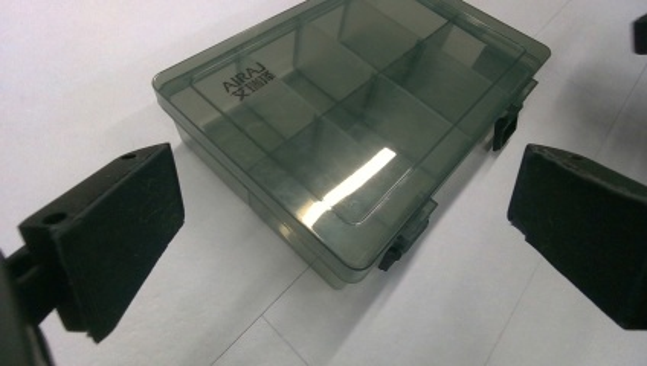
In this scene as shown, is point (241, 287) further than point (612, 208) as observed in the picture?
Yes

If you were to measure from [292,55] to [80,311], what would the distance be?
201mm

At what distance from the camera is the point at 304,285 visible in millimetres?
163

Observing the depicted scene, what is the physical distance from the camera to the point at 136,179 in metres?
0.072

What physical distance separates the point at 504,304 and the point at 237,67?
0.616ft

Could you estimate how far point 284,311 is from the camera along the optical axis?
0.156 metres

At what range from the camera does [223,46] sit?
179 millimetres

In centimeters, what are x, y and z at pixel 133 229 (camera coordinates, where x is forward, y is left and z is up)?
(7.1, 4.1, -1.0)

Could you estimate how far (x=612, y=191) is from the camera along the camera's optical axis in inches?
2.52

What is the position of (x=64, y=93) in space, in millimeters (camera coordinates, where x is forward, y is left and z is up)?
(202, 159, 55)

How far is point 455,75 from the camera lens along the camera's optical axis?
0.681 ft

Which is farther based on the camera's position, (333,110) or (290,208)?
(333,110)

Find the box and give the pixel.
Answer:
(342, 130)

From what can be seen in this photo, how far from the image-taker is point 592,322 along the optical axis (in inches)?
6.86

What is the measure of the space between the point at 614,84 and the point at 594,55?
0.038 m

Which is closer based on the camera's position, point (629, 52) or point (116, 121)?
point (116, 121)

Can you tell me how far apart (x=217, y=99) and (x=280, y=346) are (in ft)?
0.392

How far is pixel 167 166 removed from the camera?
0.270 ft
